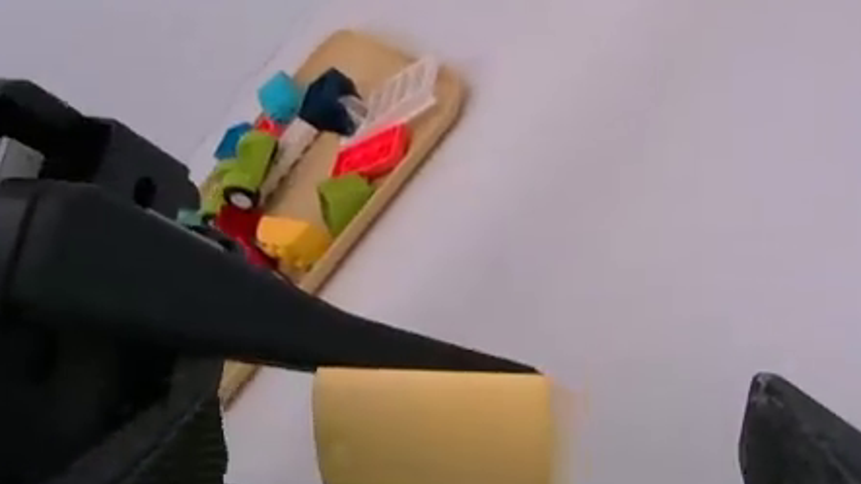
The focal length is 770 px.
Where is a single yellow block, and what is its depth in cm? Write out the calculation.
Location: (436, 434)
Opposite edges: (318, 459), (561, 464)
Apparent size = sqrt((561 - 318)^2 + (464 - 459)^2) = 243 px
Physical size: about 3.3 cm
Distance = focal length * physical size / apparent size = 770 * 3.3 / 243 = 10.5 cm
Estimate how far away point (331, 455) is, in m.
0.105
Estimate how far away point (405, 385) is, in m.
0.106
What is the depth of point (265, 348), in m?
0.110
